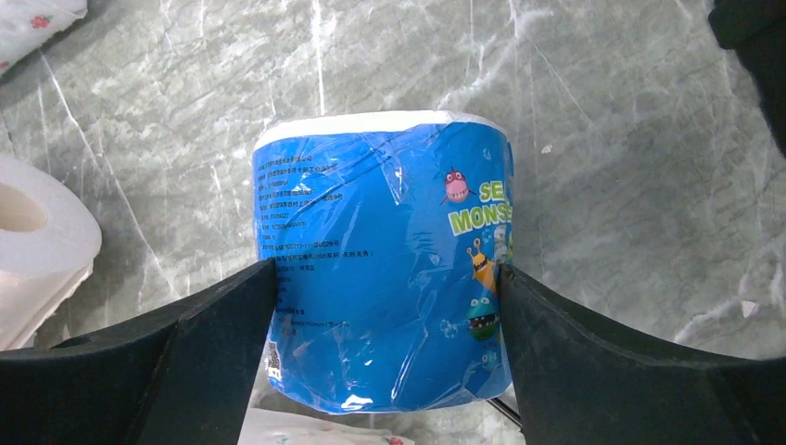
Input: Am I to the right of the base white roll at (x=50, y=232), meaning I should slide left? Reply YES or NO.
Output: YES
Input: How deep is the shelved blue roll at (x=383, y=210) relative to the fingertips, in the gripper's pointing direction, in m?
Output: around 0.005 meters
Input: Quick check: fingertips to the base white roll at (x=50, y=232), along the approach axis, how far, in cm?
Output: around 6.0 centimeters
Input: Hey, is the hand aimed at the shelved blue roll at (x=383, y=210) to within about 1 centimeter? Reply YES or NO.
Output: NO
